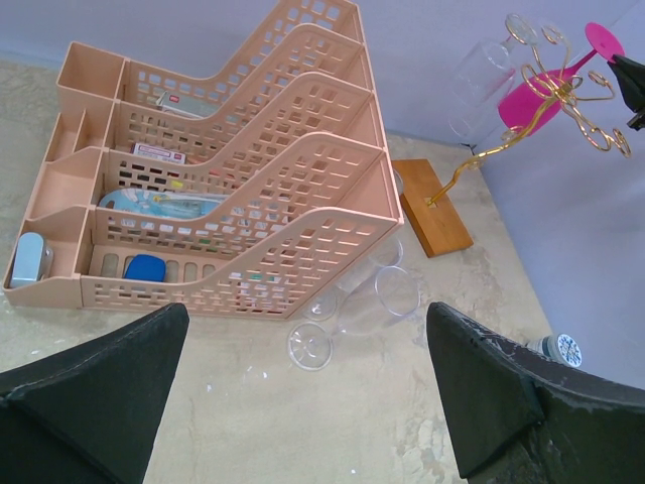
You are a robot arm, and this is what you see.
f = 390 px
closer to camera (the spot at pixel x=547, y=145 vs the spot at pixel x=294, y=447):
the spot at pixel x=294, y=447
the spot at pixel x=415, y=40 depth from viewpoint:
0.70m
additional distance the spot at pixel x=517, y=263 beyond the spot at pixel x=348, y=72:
0.39m
